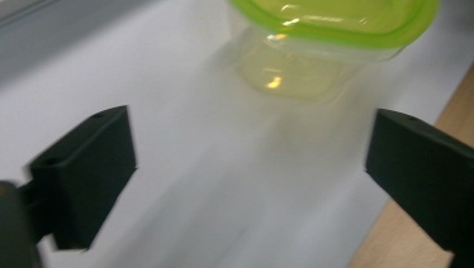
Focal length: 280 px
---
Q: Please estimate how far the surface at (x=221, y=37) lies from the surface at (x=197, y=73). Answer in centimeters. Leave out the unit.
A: 3.6
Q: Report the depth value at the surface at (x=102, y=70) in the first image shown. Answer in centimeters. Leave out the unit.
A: 16.3
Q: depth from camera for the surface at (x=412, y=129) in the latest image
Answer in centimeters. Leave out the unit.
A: 7.8
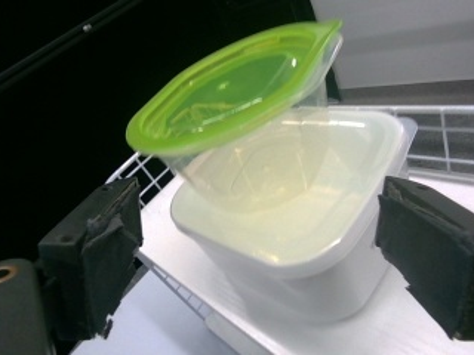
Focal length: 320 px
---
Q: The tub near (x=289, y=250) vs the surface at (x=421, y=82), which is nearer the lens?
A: tub near (x=289, y=250)
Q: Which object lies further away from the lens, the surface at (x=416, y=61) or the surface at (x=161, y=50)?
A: surface at (x=416, y=61)
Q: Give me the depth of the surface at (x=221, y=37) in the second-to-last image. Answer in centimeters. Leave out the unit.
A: 18.6
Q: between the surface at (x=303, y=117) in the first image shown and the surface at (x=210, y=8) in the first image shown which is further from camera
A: surface at (x=210, y=8) in the first image shown
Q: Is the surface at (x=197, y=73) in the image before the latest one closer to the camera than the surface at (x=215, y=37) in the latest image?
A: yes
